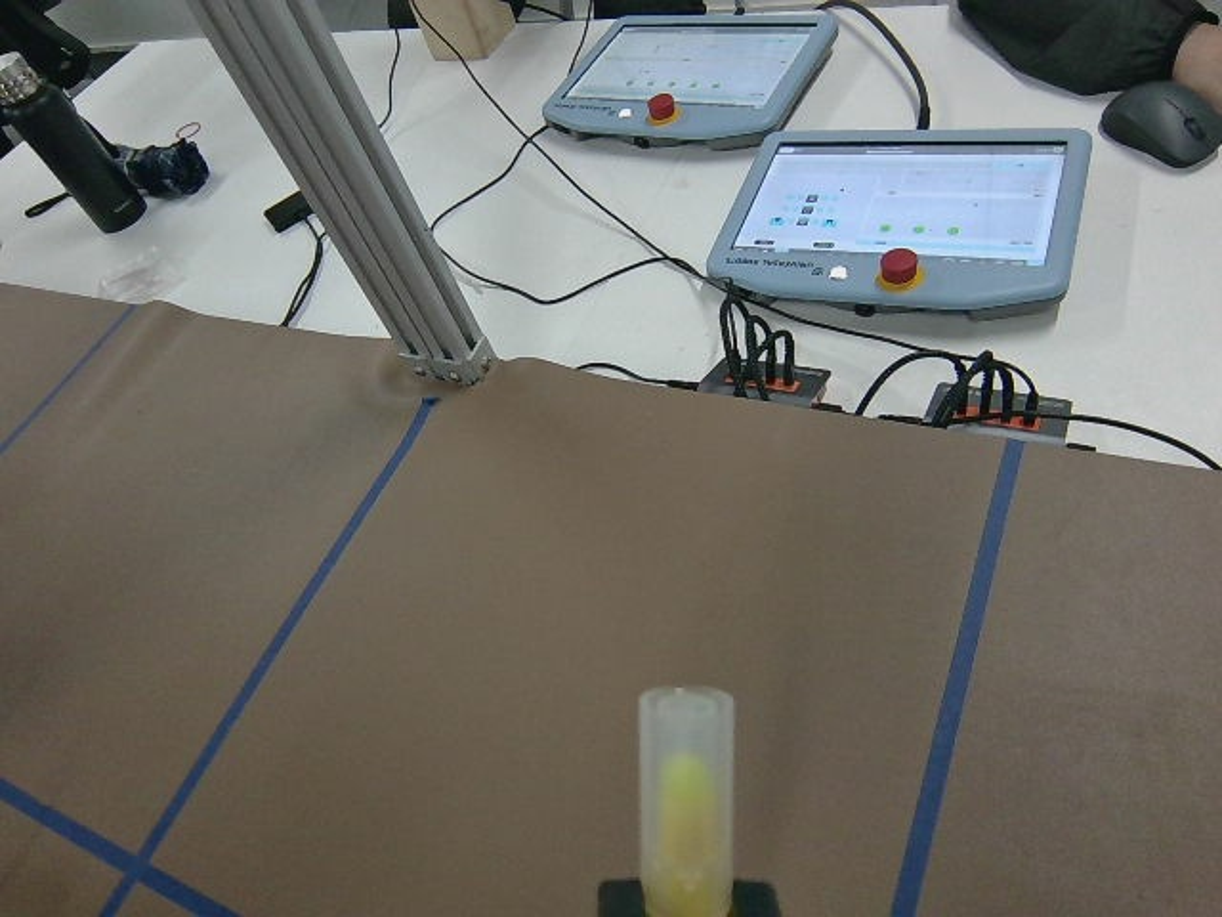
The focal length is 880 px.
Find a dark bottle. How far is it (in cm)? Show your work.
Position in the image: (35, 106)
Edge pixels: (43, 159), (85, 124)
Size in pixels = √((85 - 43)² + (159 - 124)²) = 55 px
Actual size ≈ 6.9 cm
Depth = focal length · actual size / size in pixels = 880 · 6.9 / 55 = 110.4 cm
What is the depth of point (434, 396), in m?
0.669
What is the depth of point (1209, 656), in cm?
42.3
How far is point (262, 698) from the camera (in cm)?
54.7
